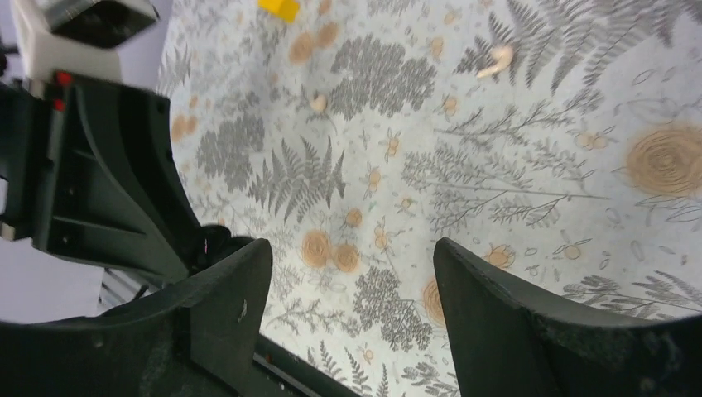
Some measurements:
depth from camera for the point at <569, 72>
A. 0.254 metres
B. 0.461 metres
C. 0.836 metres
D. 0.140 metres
A
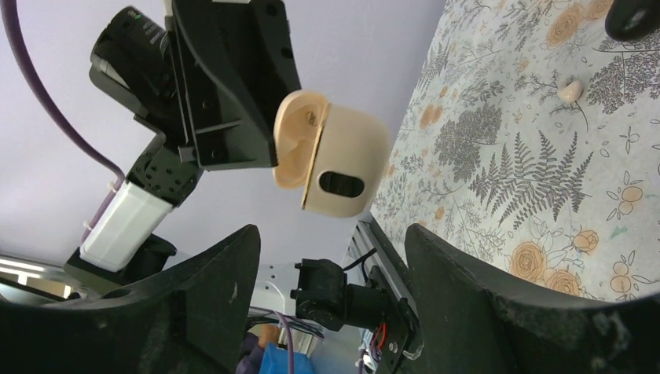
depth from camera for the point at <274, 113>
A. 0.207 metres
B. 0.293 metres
A
